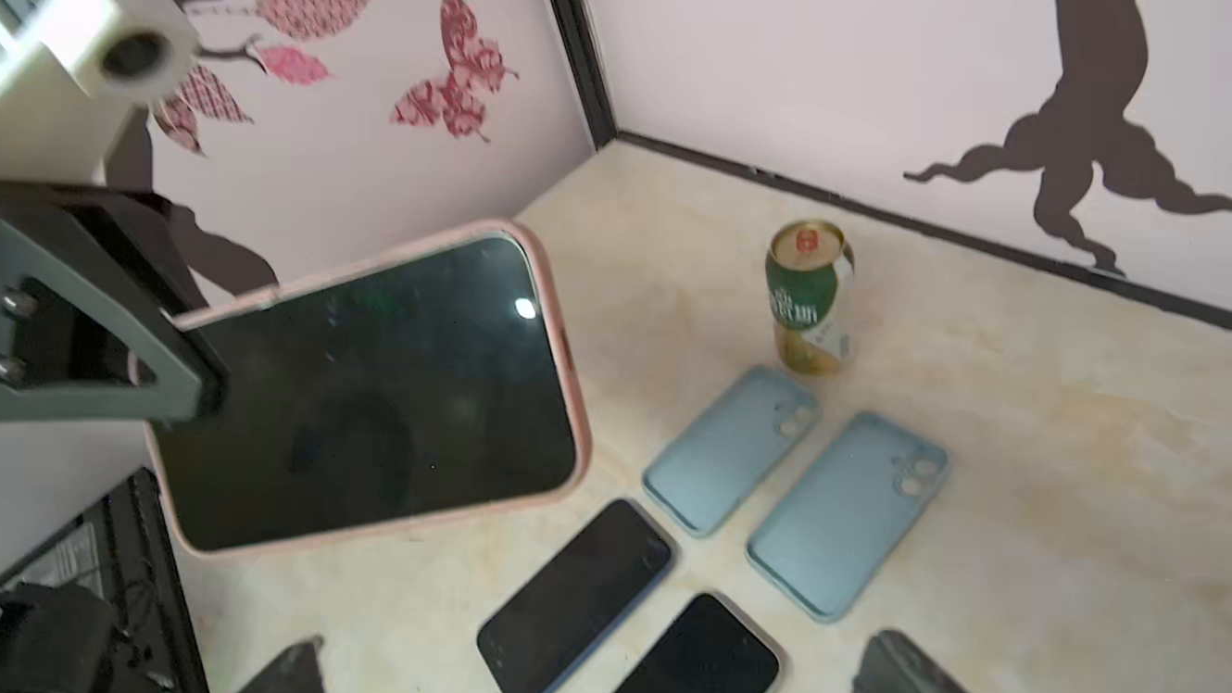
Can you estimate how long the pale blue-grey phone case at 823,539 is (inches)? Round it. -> About 6 in.
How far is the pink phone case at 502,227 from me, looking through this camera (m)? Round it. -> Estimated at 0.17 m.
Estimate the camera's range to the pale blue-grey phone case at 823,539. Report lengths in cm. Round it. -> 43 cm from the camera.
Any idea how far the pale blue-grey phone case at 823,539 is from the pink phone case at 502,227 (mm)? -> Roughly 366 mm.
